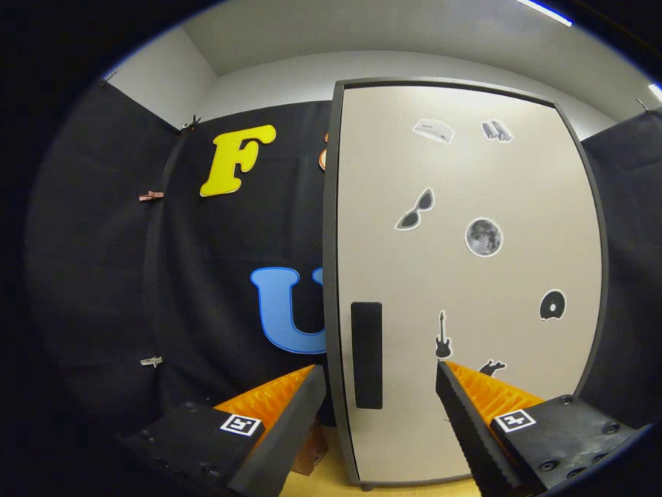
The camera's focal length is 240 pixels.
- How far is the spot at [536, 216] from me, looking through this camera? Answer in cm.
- 21.2 cm
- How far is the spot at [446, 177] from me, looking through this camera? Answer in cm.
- 25.1 cm
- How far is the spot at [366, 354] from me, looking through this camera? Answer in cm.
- 25.7 cm
